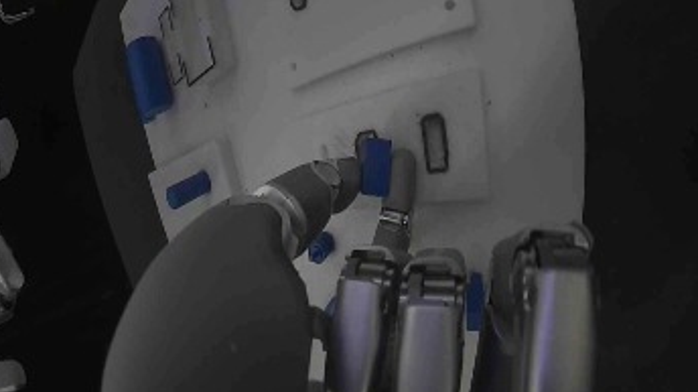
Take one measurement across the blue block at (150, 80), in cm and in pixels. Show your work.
Actual span ≈ 6.0 cm
Opposite edges: (140, 39), (158, 112)
Span in pixels = √((158 - 140)² + (112 - 39)²) = 75 px
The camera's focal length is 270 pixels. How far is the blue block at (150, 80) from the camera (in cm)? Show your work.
Distance from the camera = focal length · actual span / span in pixels = 270 · 6.0 / 75 = 21.6 cm
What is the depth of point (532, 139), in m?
0.108
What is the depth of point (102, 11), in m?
0.283
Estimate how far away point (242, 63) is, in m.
0.183
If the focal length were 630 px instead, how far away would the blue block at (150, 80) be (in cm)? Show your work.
Distance from the camera = focal length · actual span / span in pixels = 630 · 6.0 / 75 = 50.4 cm
